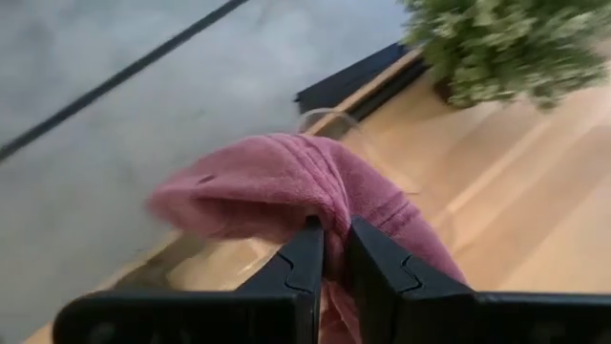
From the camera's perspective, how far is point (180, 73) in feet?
3.510

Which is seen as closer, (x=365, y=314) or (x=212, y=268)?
(x=365, y=314)

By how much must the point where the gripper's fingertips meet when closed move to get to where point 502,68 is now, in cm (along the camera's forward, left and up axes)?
(15.5, -15.8, 11.1)

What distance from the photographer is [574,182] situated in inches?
14.15

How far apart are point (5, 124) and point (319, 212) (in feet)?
4.636

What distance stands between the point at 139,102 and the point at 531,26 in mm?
1109

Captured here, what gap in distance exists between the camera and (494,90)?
269 millimetres

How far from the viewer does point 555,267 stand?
32.6 centimetres

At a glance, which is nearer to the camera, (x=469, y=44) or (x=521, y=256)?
(x=469, y=44)

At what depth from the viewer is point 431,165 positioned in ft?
1.230

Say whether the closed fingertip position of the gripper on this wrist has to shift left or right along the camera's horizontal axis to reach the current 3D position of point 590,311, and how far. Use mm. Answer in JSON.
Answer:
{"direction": "right", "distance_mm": 21}

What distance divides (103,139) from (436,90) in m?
1.034

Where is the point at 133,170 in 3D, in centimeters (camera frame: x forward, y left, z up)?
(96.3, 54.9, 1.4)

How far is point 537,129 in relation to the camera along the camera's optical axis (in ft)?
1.269

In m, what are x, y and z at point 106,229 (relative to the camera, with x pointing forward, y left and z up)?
(0.901, 0.594, -0.161)

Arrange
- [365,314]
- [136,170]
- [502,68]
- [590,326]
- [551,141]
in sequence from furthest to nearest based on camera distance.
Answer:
[136,170] > [551,141] > [502,68] > [365,314] > [590,326]

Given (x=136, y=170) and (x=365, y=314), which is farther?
(x=136, y=170)

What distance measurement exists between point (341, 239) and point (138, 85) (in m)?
1.187

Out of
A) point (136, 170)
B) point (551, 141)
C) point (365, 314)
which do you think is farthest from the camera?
point (136, 170)

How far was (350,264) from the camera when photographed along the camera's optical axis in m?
0.093

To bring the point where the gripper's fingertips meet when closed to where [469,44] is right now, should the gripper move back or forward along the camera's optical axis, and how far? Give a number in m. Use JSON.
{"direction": "forward", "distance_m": 0.156}

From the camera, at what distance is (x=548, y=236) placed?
1.109 feet

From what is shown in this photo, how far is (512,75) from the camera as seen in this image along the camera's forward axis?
0.261 m

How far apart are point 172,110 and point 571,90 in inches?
40.44

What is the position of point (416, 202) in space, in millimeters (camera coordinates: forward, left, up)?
(358, -126, -31)

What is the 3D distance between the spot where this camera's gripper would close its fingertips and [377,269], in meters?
0.042

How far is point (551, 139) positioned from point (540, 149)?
0.020 meters
